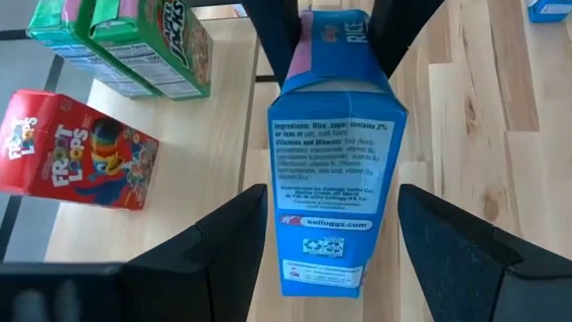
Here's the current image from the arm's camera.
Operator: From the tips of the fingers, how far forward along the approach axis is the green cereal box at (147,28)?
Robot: 16.6 cm
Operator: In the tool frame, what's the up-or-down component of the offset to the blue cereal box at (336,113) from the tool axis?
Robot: 3.1 cm up
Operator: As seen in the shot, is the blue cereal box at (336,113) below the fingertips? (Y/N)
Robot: N
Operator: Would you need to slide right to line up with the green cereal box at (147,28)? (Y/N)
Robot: N
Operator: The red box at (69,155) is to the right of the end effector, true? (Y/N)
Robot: N
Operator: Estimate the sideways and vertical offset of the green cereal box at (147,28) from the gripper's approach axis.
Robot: 13.3 cm left, 5.3 cm up
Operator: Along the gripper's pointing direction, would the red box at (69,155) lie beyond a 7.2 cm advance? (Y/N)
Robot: Y
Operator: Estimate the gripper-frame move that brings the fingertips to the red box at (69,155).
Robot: 18.7 cm left, 3.5 cm down, 12.4 cm forward
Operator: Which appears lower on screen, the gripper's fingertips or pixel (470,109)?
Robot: the gripper's fingertips
